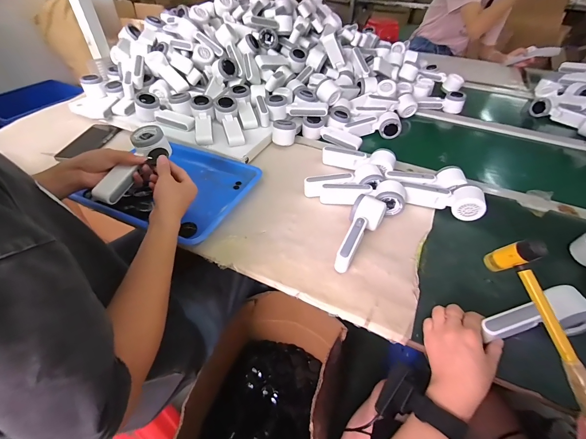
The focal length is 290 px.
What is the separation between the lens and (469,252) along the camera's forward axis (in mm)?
537

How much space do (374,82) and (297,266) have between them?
0.695 metres

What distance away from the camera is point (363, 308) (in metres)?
0.444

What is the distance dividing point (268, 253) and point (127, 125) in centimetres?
58.2

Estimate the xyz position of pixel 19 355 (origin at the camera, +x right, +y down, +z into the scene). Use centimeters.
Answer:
(-20.1, 10.0, 21.3)

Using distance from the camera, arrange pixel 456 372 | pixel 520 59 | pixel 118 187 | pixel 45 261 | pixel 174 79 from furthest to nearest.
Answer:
pixel 520 59
pixel 174 79
pixel 118 187
pixel 456 372
pixel 45 261

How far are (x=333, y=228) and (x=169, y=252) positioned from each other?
298 mm

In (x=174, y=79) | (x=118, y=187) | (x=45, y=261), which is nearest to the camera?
(x=45, y=261)

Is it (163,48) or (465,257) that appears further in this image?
(163,48)

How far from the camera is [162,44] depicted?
87.8 cm

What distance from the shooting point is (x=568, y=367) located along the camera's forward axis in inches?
11.81

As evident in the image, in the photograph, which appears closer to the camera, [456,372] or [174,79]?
[456,372]

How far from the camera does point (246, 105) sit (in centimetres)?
80.8

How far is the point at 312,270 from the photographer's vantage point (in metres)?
0.486

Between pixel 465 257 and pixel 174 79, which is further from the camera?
pixel 174 79

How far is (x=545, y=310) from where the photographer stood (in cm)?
31.6

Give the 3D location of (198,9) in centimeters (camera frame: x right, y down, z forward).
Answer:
(-29.3, -65.6, 90.0)

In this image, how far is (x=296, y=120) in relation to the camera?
31.42 inches

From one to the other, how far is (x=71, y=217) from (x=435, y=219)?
60.4 centimetres

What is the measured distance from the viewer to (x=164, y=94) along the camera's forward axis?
0.818 meters

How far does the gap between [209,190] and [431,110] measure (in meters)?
0.751

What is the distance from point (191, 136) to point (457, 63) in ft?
4.615

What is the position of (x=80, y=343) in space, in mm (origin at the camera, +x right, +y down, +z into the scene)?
(-183, 107, 249)
